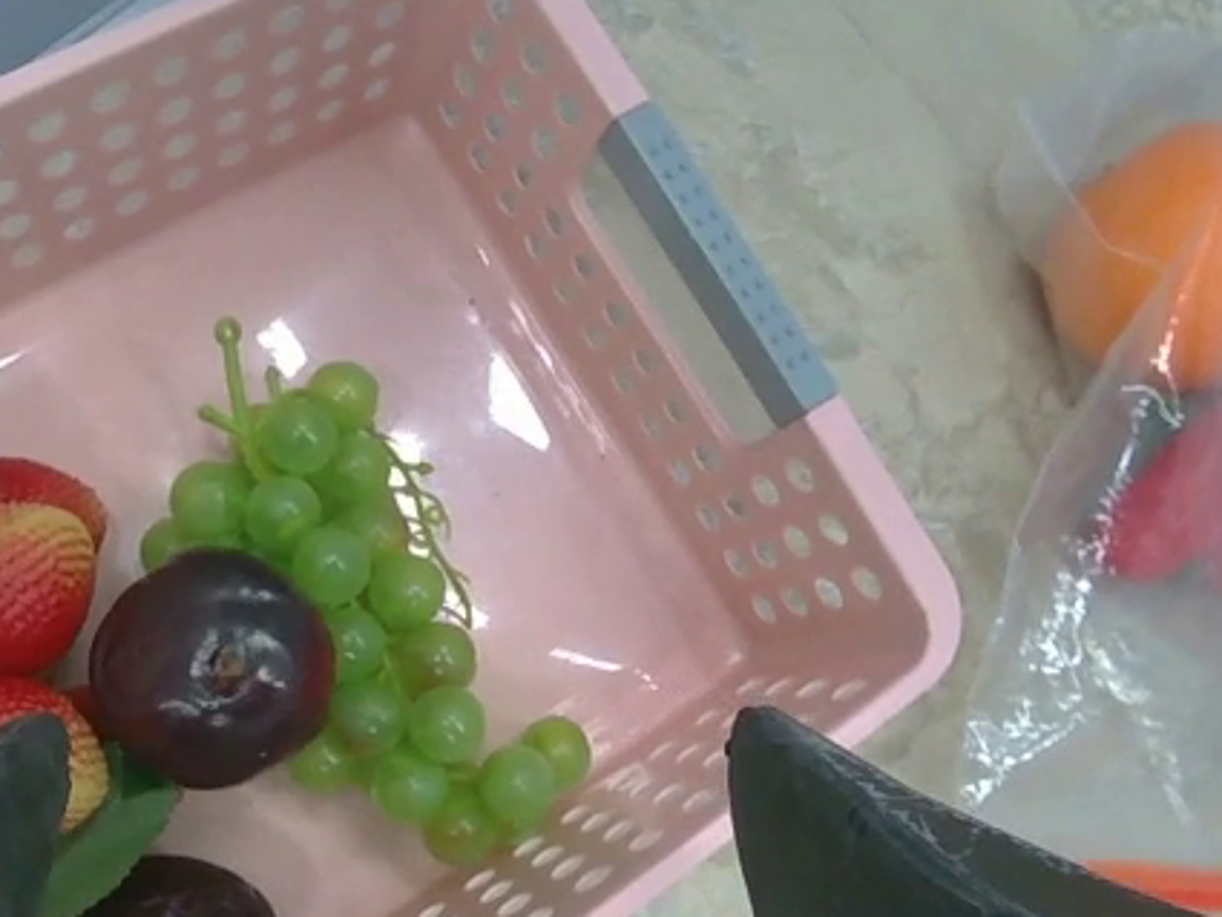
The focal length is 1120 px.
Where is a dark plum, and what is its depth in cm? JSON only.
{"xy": [208, 653], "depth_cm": 23.2}
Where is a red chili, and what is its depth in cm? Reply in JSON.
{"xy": [1211, 478], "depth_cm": 32.6}
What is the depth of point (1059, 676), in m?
0.346
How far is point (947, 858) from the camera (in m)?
0.093
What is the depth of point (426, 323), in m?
0.319
